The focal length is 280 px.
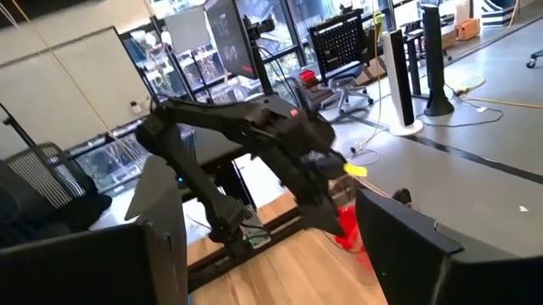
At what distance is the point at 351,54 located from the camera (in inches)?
92.37

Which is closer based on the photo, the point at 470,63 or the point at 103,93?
the point at 103,93

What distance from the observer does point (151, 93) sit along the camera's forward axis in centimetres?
302.0

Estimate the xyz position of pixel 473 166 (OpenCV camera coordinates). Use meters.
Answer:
(1.399, 0.100, 1.947)

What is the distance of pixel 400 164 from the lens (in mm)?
2252

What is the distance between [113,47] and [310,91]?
91.77 inches

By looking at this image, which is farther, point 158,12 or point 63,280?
point 158,12

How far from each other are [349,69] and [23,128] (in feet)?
10.436

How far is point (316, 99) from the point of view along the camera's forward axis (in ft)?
12.138

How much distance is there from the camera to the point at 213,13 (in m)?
1.127

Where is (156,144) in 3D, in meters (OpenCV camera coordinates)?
(-0.247, -0.017, 0.562)

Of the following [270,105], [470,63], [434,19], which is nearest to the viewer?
[270,105]

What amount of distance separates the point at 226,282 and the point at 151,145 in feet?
1.217

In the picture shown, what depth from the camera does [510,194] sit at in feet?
5.367

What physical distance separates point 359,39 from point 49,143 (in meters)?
2.773

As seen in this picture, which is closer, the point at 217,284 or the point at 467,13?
the point at 217,284

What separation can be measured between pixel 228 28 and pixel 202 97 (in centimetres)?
251.7

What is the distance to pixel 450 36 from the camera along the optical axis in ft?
13.531

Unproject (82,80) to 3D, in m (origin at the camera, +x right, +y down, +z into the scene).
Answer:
(-1.958, -0.731, 2.744)

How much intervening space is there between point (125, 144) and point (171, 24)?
4.620ft

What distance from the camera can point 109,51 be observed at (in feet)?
9.074

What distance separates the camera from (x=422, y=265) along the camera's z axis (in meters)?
0.065

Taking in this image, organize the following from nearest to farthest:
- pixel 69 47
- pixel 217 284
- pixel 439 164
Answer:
1. pixel 217 284
2. pixel 439 164
3. pixel 69 47
